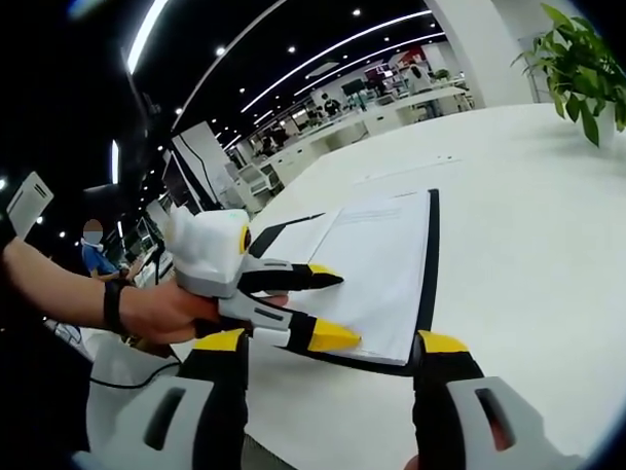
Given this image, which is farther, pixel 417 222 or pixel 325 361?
pixel 417 222

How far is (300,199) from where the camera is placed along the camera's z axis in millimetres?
716

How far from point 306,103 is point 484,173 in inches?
238.92

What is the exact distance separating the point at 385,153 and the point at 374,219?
0.425 metres

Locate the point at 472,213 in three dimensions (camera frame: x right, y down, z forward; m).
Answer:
(0.230, -0.033, 0.253)

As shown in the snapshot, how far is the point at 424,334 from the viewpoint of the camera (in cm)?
11.8

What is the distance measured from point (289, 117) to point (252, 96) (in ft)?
3.918

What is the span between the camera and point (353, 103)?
491.7 cm

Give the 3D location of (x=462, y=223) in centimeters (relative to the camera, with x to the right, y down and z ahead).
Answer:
(20.6, -1.7, 25.1)

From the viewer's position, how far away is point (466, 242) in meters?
0.224

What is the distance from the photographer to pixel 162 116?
2971 millimetres

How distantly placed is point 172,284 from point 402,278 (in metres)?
0.248

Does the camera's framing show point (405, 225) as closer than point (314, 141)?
Yes

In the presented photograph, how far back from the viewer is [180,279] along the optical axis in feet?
0.555

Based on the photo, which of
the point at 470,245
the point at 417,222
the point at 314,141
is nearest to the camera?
the point at 470,245

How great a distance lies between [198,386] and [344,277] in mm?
230

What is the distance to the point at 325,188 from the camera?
0.675 m

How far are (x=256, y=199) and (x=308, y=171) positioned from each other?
8.898 feet

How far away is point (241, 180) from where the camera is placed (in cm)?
348.4

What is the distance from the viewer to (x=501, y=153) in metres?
0.319

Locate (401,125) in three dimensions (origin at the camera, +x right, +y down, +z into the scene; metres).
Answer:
(0.927, -1.181, 1.984)

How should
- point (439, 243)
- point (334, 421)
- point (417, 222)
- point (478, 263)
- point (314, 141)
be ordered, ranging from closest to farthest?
point (334, 421) → point (478, 263) → point (439, 243) → point (417, 222) → point (314, 141)

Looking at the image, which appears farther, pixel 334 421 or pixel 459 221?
pixel 459 221
